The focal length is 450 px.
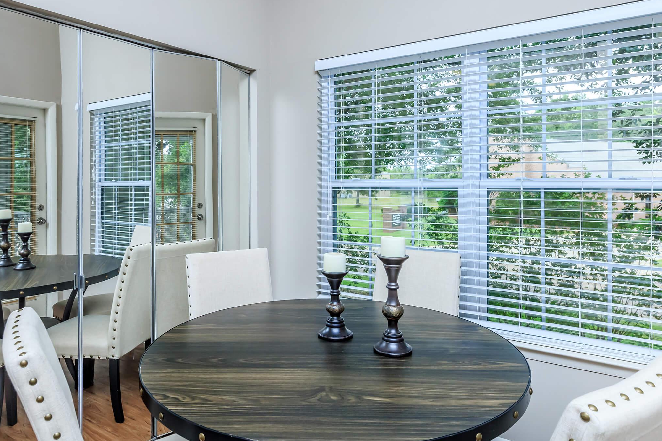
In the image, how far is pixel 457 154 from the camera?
2.51 m

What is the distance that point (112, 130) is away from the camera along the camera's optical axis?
2305mm

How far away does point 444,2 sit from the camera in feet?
8.12

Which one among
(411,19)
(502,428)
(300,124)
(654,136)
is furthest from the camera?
(300,124)

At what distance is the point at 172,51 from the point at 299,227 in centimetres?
135

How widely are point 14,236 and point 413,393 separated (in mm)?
1785

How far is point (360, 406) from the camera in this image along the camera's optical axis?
109 cm

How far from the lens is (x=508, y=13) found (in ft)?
7.44

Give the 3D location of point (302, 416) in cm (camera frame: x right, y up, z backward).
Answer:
(-7, -46, -105)

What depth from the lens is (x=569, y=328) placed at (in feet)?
7.09

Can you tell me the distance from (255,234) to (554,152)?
1.96 m

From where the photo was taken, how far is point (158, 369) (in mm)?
1329

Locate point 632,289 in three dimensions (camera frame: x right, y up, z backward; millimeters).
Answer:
(1377, -313, -2020)

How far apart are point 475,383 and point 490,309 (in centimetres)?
132

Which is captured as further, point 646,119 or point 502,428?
point 646,119

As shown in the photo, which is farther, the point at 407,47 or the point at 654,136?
the point at 407,47

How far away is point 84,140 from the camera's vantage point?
218 cm

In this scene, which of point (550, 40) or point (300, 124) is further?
point (300, 124)

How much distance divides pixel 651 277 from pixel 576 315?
0.37 m

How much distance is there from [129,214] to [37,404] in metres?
1.54

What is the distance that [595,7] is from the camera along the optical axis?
2.04 metres

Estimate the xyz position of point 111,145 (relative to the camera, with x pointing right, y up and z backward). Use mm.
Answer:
(-1101, 379, -2296)

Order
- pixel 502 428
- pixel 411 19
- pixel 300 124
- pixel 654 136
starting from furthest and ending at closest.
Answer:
pixel 300 124 > pixel 411 19 > pixel 654 136 > pixel 502 428
